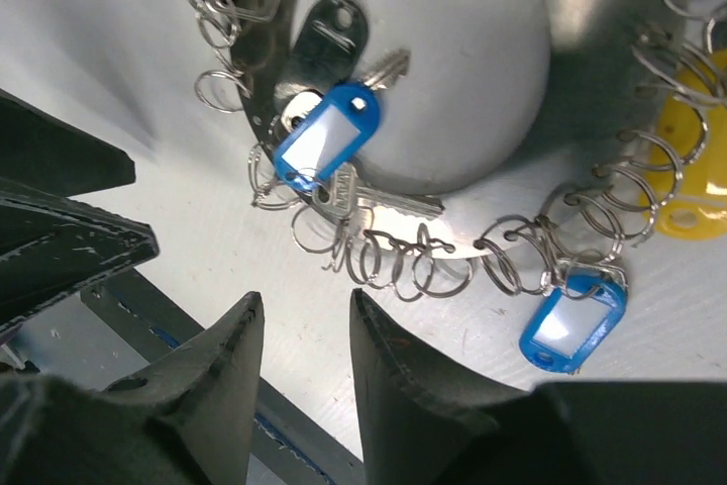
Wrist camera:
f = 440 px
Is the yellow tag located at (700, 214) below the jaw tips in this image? no
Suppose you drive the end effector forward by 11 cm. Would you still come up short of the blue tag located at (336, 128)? no
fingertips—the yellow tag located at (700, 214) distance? about 11.3 cm
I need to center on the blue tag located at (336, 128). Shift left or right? right
